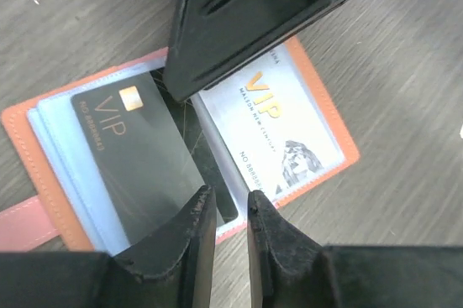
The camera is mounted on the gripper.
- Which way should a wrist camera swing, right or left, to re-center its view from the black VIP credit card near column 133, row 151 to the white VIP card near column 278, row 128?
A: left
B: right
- B
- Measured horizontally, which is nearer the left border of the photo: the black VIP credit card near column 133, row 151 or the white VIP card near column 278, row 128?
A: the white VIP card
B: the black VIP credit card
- B
